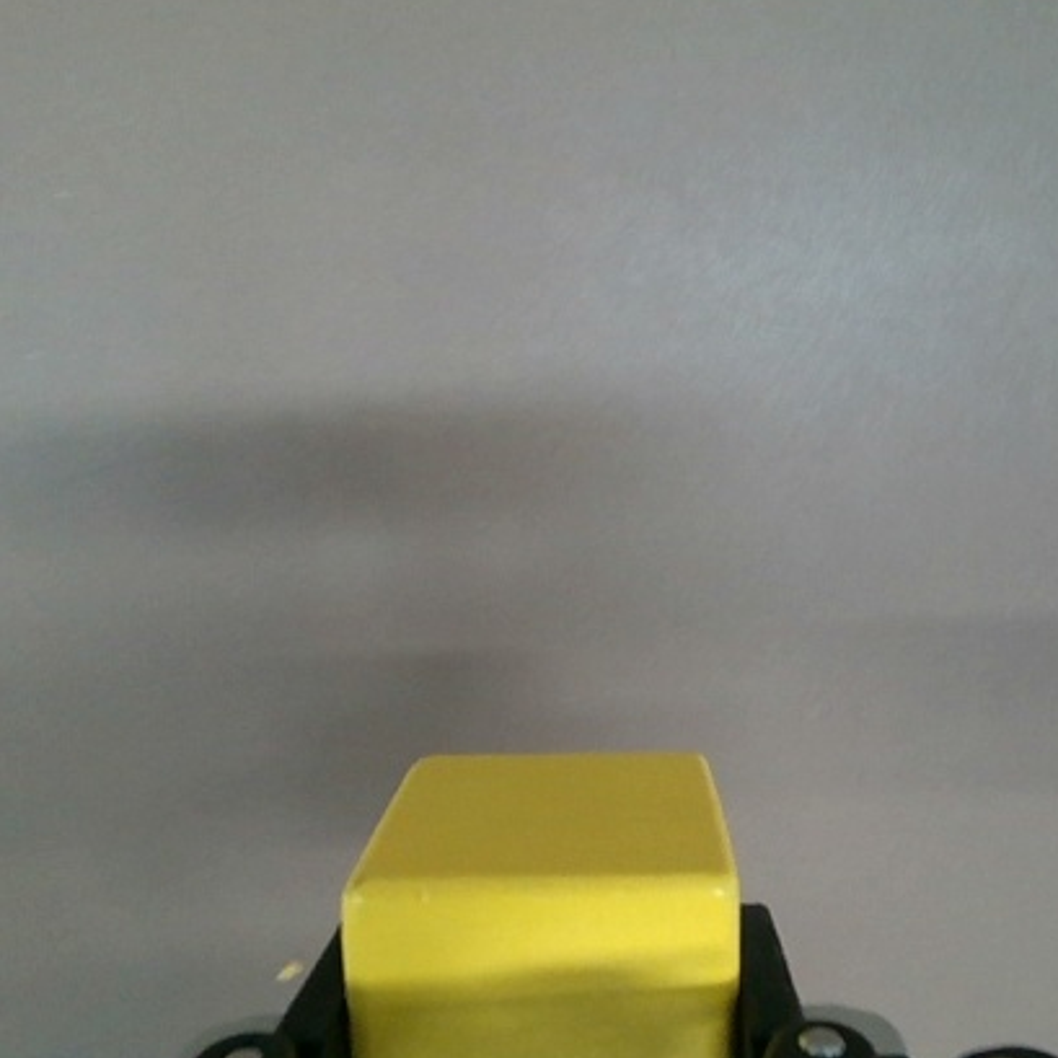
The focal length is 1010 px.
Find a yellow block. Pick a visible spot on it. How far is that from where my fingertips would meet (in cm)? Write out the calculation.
Where the fingertips would meet: at (556, 955), depth ≈ 16.4 cm
Yellow block: at (539, 917), depth ≈ 12.0 cm
Forward = object depth - fingertip depth = 12.0 - 16.4 = -4.4 cm
Right of the fingertips ≈ 0.1 cm
Down from the fingertips ≈ -2.1 cm
Total distance = √(forward² + right² + down²) = √((-4.4)² + 0.1² + (-2.1)²) = 4.9 cm
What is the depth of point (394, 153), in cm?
25.1
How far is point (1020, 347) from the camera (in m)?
0.260
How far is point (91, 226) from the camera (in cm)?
25.4
